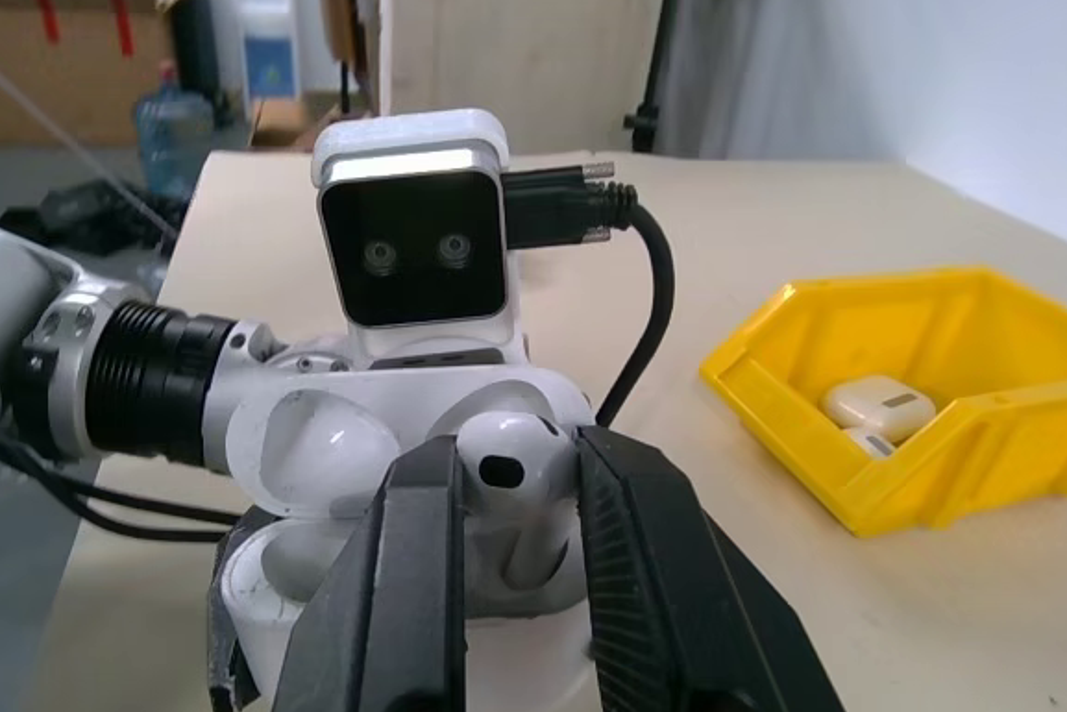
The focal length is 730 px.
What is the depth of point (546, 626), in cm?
10.6
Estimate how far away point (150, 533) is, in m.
0.281
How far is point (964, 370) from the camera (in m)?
0.412
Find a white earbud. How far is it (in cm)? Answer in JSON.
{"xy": [518, 457], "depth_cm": 9.7}
